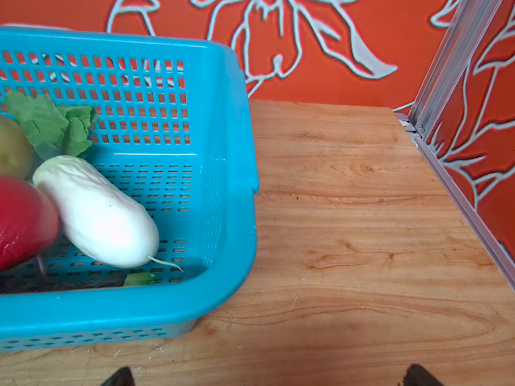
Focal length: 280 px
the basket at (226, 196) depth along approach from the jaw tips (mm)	66
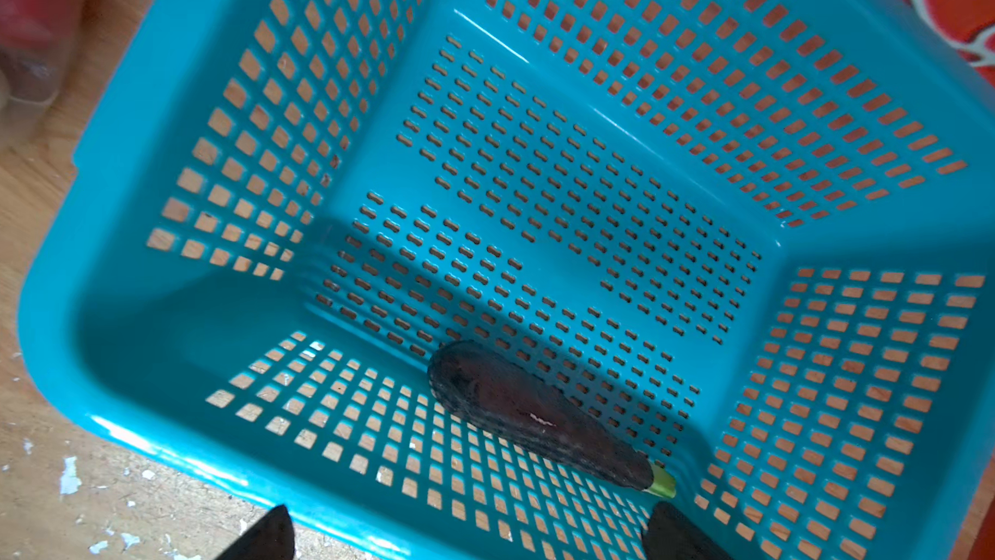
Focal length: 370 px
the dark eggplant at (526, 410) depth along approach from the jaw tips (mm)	94
